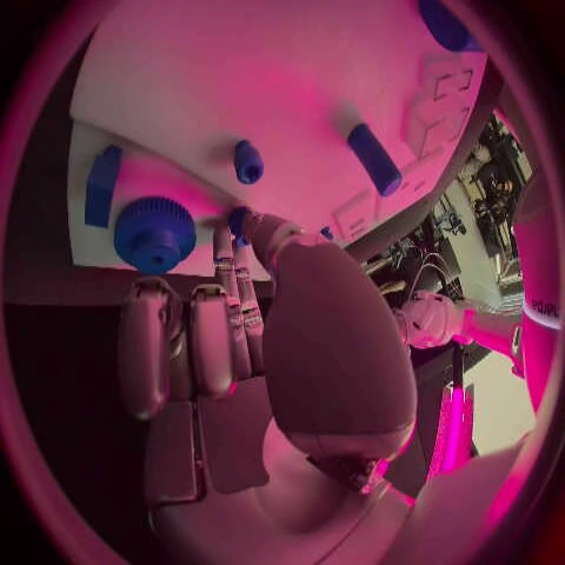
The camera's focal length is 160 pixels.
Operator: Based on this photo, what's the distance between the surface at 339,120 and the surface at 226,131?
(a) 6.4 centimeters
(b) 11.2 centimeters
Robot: (a)
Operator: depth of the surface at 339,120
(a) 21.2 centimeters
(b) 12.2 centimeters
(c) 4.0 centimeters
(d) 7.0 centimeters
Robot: (d)
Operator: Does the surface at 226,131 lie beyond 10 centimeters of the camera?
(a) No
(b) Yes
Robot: (a)
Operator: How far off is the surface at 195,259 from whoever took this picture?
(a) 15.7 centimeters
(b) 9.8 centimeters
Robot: (a)
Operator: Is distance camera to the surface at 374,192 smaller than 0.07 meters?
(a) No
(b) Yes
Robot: (a)
